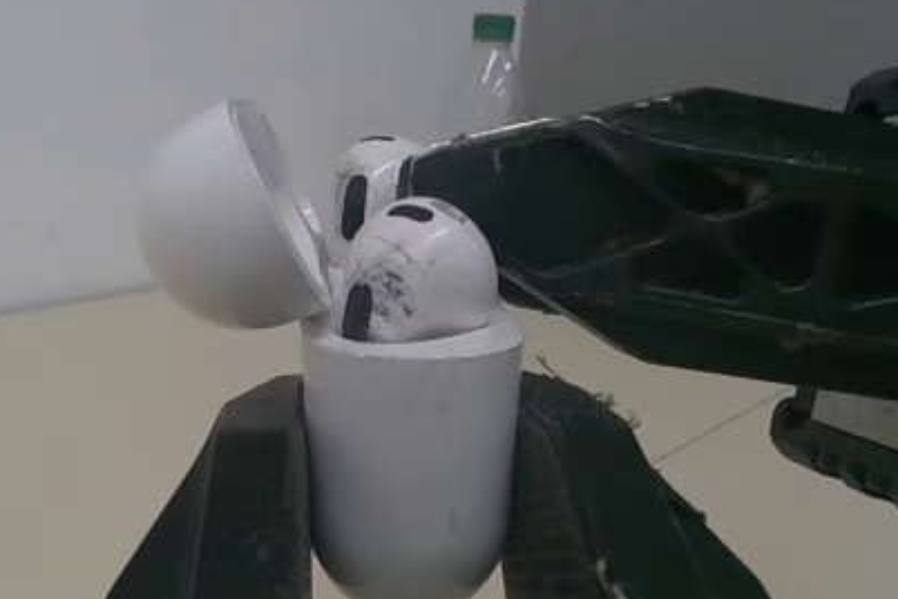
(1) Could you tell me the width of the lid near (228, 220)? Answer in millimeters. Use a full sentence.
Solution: The real-world width of the lid near (228, 220) is close to 15 mm.
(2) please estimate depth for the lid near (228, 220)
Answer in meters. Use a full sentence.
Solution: The distance between the lens and the lid near (228, 220) is 0.077 m.
